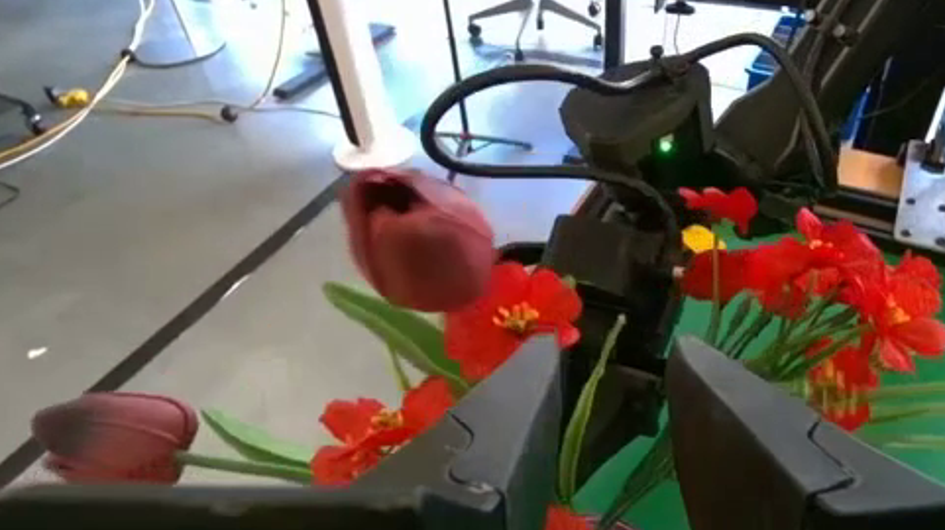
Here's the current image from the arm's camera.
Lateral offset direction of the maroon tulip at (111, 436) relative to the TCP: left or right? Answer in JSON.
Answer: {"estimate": "left"}
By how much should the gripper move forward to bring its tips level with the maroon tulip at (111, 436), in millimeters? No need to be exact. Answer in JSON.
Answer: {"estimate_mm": 73}
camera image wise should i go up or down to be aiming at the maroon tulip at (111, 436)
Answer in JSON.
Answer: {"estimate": "down"}
